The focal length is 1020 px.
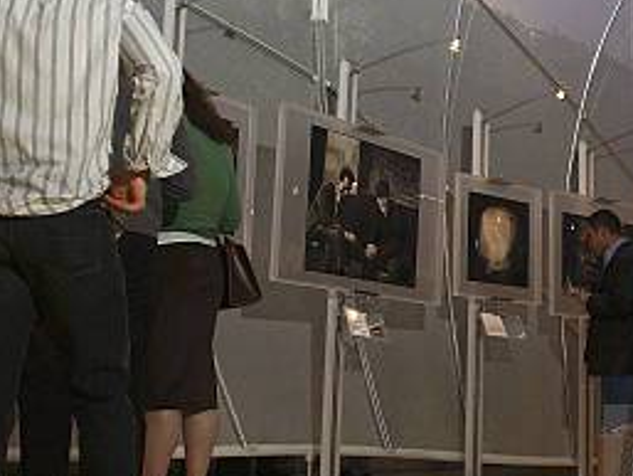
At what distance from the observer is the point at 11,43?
327 cm

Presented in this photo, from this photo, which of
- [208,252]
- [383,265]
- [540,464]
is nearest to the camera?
[208,252]

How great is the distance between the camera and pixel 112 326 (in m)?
3.22

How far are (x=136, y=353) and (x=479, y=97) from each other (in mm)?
6475

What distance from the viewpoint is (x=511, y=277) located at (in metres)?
9.06

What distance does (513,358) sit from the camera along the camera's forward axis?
32.7ft

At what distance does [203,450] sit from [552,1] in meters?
8.00

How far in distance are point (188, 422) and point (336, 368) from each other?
2702mm

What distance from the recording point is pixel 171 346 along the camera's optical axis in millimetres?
4697

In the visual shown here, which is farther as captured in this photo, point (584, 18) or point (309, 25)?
point (584, 18)

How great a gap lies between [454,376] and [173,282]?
5.24 meters

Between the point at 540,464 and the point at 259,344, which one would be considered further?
the point at 540,464

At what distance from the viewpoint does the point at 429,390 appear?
928cm

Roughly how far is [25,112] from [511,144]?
803 cm

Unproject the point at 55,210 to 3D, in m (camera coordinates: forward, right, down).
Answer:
(3.17, -0.76, -0.07)

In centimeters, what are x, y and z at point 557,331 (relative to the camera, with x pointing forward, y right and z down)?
(1038, 250, 97)

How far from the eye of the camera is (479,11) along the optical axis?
10.6 metres

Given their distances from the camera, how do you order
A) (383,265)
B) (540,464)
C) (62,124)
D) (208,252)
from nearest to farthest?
(62,124) → (208,252) → (383,265) → (540,464)

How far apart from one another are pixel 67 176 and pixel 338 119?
468 cm

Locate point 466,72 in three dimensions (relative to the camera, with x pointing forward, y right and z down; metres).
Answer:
(10.35, 1.52, -1.66)

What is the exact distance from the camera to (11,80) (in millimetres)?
3258

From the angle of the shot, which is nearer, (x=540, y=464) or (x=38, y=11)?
(x=38, y=11)

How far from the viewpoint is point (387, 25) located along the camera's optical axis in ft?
31.6
